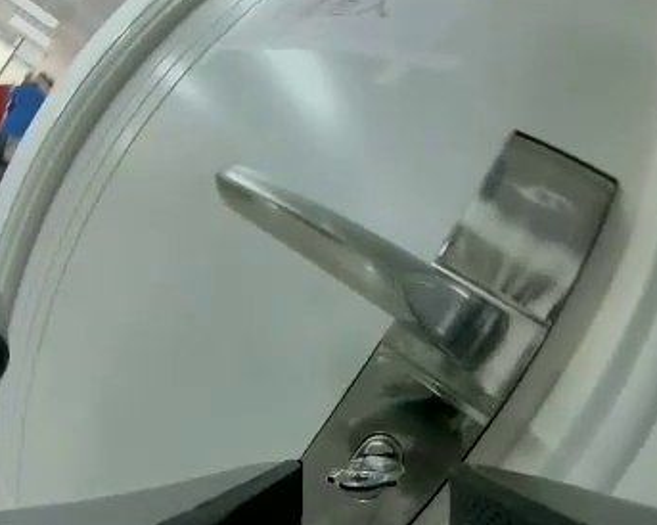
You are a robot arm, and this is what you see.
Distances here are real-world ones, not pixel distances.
1. Work out how far point (209,144) is from point (435,516).
About 0.328 metres, straight-line.
2. Work out how far point (453,156) is from point (326,188).
About 0.081 metres, straight-line.
3. Work out how far point (567,169) is from point (479,202).
About 0.055 metres, straight-line.
